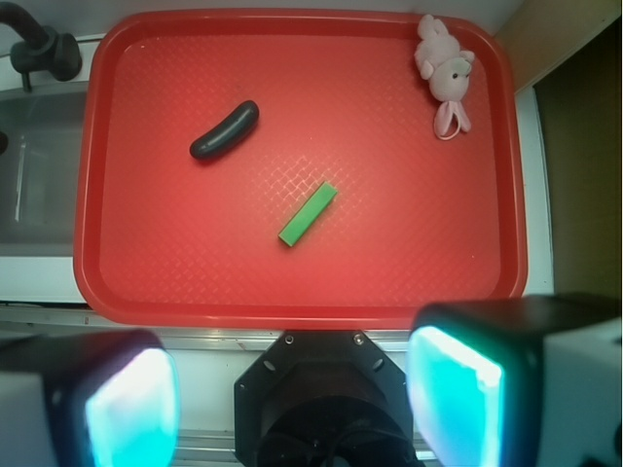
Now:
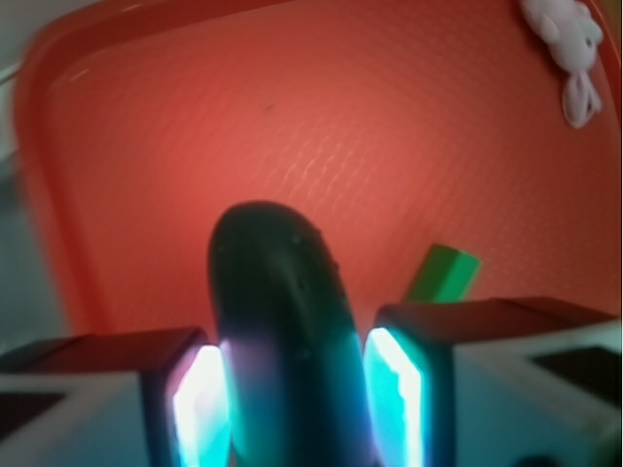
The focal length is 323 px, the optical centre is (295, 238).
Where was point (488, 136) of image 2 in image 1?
[377, 131]
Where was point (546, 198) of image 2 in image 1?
[413, 181]
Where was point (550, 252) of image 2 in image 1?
[411, 219]
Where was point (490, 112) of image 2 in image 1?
[381, 117]
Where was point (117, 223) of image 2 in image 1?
[137, 120]
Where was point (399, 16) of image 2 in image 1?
[336, 51]
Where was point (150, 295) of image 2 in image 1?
[139, 167]
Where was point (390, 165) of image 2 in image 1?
[309, 131]
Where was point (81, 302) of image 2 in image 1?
[97, 157]
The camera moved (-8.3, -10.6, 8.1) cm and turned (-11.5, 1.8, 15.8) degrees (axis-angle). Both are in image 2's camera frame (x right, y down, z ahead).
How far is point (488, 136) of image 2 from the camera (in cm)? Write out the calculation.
Match in image 1: (377, 131)
Lens distortion: too large to triangulate
Depth by eye ≈ 18.0 cm
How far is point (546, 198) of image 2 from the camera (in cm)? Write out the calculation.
Match in image 1: (413, 181)
Lens distortion: too large to triangulate
Depth by eye ≈ 18.7 cm
